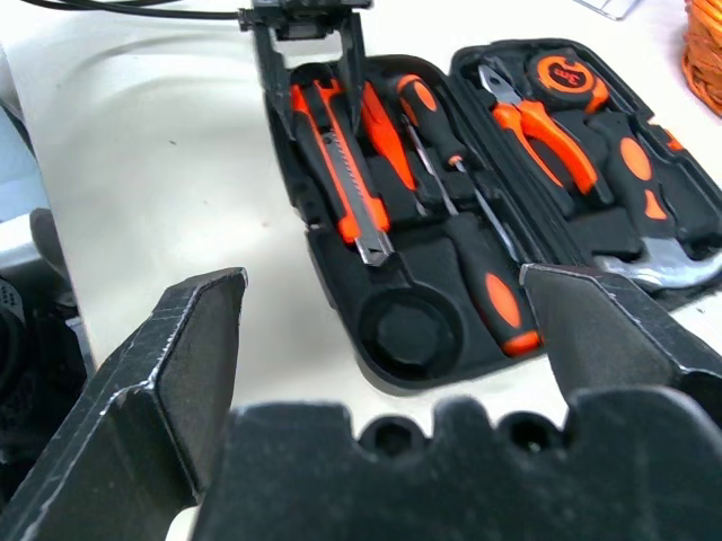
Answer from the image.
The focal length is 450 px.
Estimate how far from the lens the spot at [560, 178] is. Roughly 30cm.
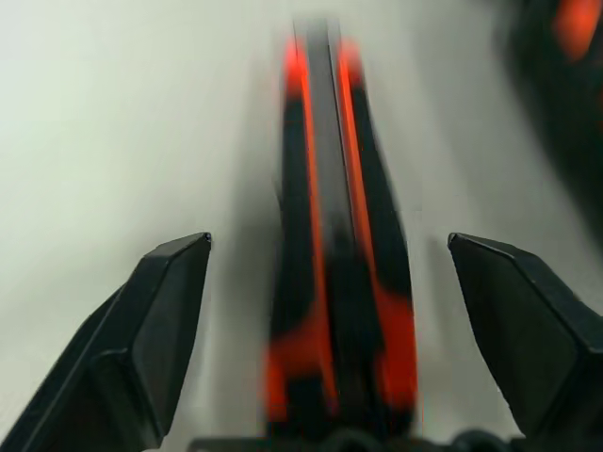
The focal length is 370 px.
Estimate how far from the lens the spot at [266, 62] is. Roughly 14cm.
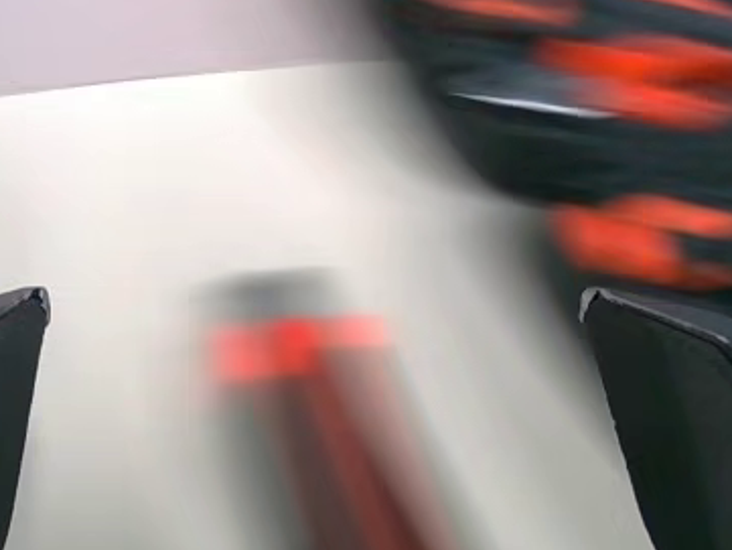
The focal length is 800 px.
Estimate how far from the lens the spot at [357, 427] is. Roughly 17cm.
